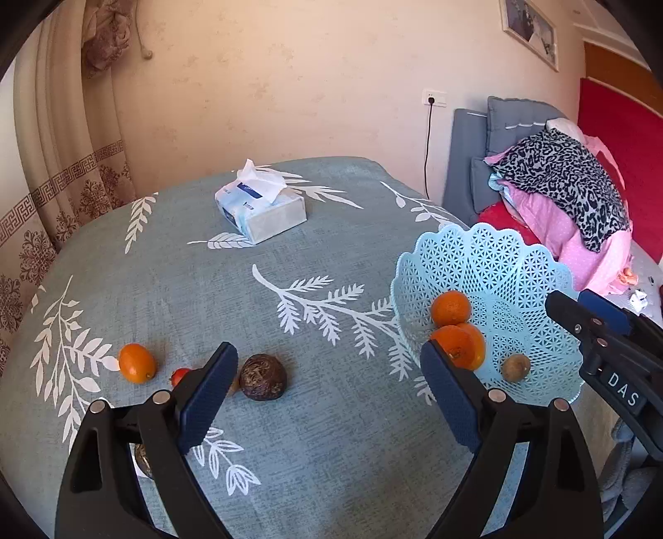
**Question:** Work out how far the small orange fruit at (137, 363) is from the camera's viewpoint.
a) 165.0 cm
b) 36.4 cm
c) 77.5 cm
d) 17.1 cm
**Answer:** d

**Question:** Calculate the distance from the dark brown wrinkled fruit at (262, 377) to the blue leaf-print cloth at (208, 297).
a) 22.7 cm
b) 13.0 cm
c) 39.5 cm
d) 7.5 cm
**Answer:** b

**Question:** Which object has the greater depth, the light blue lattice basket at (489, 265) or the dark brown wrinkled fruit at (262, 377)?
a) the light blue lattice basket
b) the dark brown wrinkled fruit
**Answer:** a

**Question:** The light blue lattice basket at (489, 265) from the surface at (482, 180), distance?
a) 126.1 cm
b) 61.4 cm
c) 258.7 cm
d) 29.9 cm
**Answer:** a

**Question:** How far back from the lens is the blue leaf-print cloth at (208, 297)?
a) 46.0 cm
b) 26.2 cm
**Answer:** b

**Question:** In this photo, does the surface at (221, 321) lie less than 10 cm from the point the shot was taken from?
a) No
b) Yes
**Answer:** a

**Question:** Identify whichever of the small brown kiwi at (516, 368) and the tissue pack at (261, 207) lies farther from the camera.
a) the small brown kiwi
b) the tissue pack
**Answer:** b

